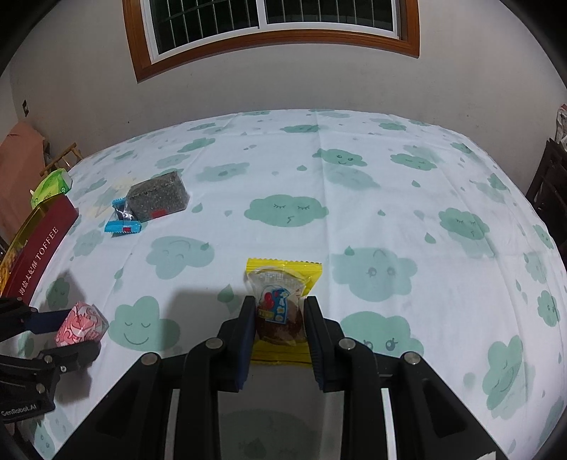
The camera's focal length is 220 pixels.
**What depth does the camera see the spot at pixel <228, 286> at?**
5.7 inches

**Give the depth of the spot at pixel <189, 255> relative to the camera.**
6.6 inches

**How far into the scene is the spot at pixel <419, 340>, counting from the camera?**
4.1 inches

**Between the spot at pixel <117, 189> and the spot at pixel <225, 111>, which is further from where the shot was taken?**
the spot at pixel <225, 111>

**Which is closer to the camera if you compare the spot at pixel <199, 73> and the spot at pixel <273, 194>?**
the spot at pixel <273, 194>

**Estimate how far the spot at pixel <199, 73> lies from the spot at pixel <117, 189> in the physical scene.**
38.8 inches

